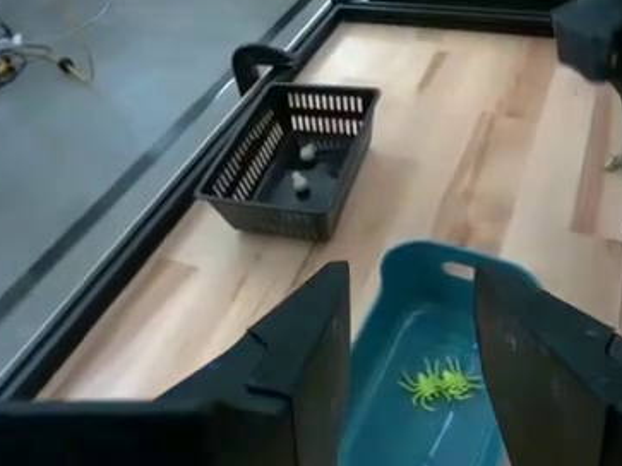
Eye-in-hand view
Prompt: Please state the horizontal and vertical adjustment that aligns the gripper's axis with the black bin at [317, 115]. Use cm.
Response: left 5.5 centimetres, down 5.8 centimetres

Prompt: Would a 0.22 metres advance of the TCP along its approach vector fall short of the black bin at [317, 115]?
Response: yes

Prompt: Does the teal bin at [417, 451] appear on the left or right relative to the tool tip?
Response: right

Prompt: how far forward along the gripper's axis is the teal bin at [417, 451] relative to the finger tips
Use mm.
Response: 151 millimetres

